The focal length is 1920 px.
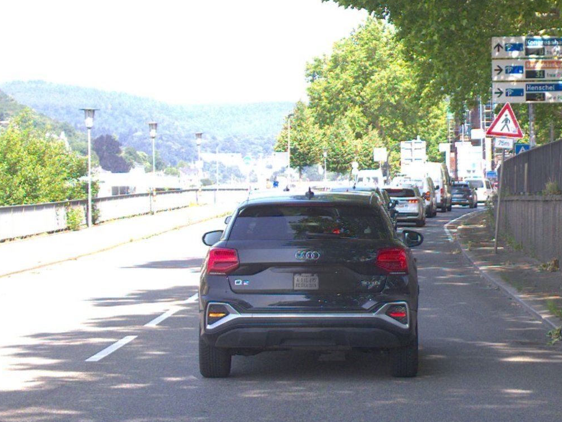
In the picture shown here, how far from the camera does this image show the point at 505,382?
15.2 m

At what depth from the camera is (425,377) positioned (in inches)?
601

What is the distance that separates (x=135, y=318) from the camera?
23107mm

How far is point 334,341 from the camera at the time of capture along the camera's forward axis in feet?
48.7

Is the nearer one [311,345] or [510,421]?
[510,421]

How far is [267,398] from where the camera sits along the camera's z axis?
46.6 ft

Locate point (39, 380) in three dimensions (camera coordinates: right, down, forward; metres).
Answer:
(-1.95, 1.36, 15.63)

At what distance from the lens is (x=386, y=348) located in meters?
14.9

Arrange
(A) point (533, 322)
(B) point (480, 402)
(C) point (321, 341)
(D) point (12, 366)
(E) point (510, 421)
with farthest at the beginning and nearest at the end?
(A) point (533, 322), (D) point (12, 366), (C) point (321, 341), (B) point (480, 402), (E) point (510, 421)

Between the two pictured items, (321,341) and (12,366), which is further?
(12,366)

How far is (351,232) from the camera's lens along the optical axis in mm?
14938

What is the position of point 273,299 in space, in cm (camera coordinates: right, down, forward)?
(-6, 68, 1481)

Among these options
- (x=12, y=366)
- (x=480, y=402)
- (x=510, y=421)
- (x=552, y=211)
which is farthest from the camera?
(x=552, y=211)

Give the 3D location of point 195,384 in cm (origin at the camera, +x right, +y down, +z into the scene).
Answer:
(-68, 136, 1523)

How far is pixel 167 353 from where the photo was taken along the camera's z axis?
18.1m

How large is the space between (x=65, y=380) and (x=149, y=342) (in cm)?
391

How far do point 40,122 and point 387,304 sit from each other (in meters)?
51.8

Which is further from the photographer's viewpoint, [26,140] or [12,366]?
[26,140]

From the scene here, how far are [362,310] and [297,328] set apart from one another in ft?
1.74

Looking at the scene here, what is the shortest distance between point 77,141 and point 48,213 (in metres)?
13.2

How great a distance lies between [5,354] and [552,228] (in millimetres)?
21100

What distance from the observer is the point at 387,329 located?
48.6 feet

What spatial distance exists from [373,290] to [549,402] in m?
1.76
